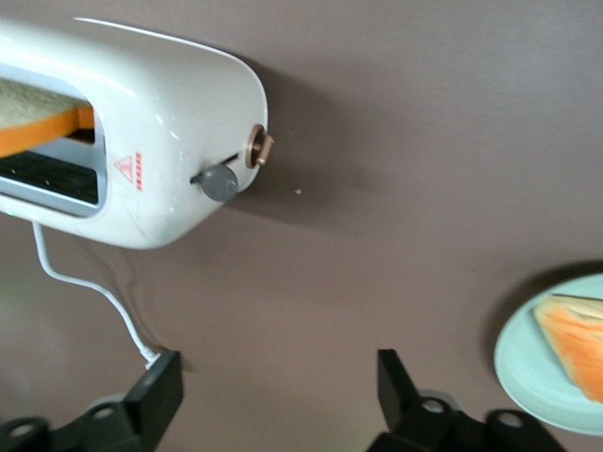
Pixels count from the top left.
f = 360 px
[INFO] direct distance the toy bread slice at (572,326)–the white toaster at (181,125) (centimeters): 37.4
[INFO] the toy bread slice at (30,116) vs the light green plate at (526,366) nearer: toy bread slice
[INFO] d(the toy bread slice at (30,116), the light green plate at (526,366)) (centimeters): 48.5
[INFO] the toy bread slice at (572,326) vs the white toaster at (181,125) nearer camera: white toaster
